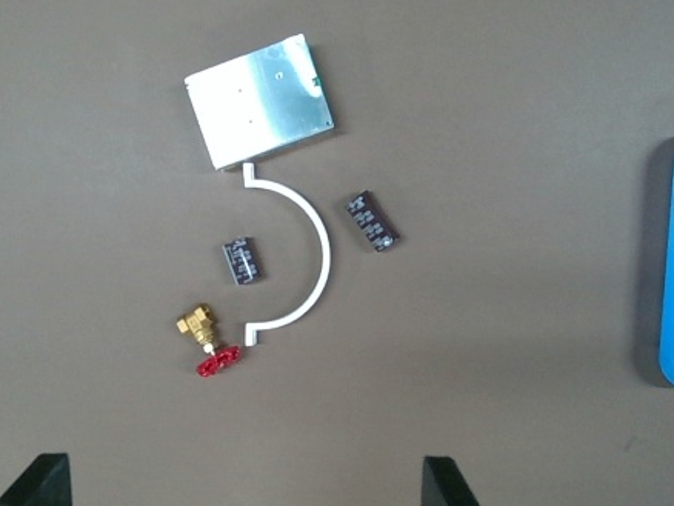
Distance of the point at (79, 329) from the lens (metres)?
0.663 metres

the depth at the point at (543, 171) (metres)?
0.649 metres

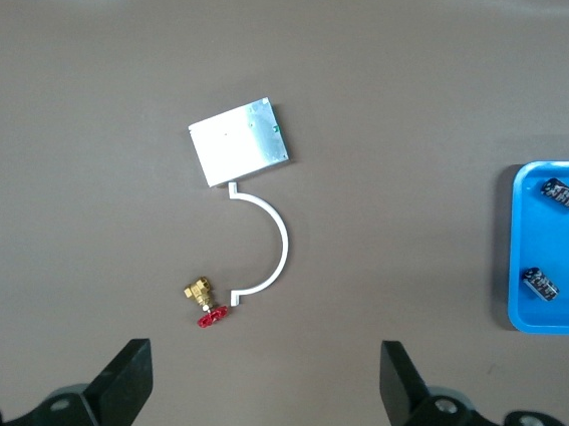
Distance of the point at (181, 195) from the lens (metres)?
0.639 metres

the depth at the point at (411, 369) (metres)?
0.126 metres

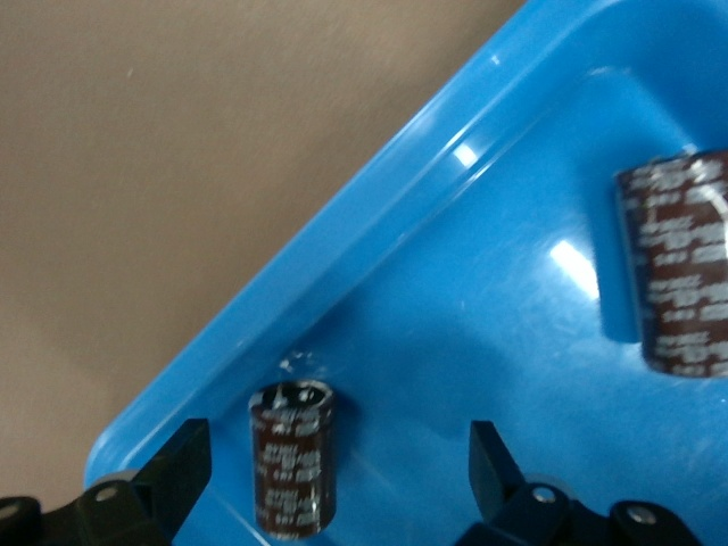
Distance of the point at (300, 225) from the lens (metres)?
0.157 metres

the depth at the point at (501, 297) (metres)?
0.150 metres

